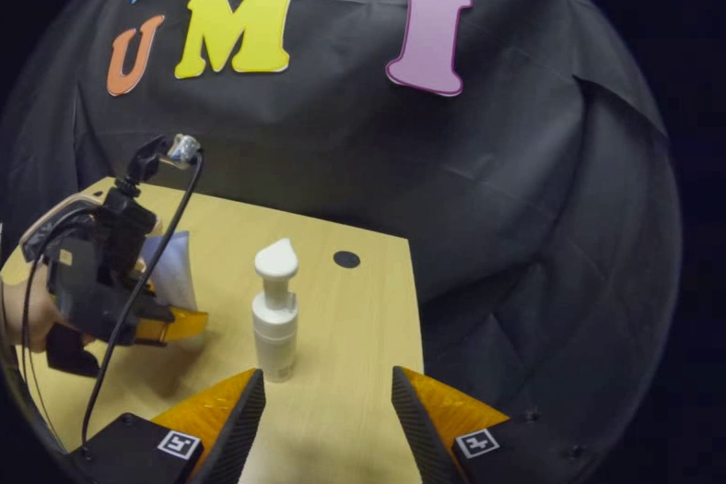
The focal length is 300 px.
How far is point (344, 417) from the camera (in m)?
0.33
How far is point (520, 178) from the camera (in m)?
0.57
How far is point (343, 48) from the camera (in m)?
0.48
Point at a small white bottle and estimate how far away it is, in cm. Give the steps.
Position in the image: (274, 305)
Endpoints: (252, 310), (298, 310)
Size in pixels = 298 - 252 = 46 px
Real size ~ 4.3 cm
Depth = focal length * real size / size in pixels = 300 * 4.3 / 46 = 28.0 cm
